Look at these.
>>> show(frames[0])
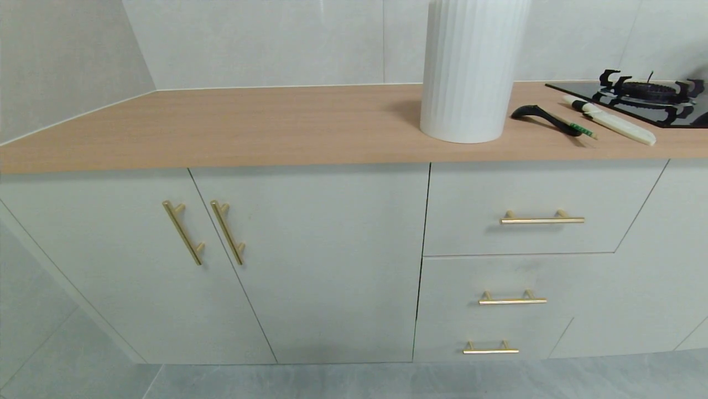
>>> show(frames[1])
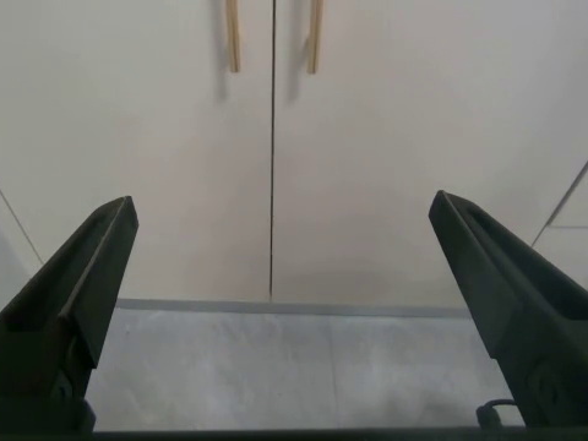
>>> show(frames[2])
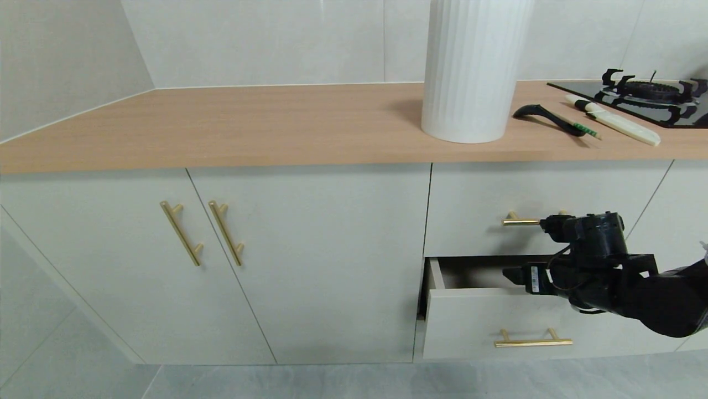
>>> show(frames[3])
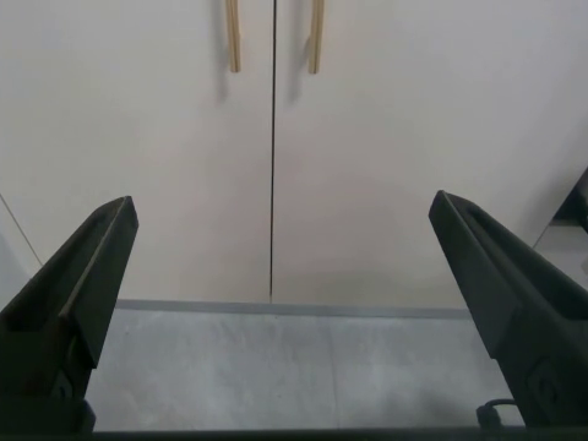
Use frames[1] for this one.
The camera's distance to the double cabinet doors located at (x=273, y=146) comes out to 49.3 cm.
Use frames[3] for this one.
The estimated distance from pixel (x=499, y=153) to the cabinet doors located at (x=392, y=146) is 13.5 cm.
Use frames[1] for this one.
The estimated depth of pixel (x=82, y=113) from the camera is 44.7 cm.
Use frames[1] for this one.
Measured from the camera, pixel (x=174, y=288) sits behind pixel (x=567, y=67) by 22.4 cm.
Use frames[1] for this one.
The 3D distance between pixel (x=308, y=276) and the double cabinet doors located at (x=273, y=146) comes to 26.2 cm.
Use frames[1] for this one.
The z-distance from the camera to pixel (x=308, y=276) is 67.3 cm.
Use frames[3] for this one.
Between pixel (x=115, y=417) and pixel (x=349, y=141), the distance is 59.7 cm.
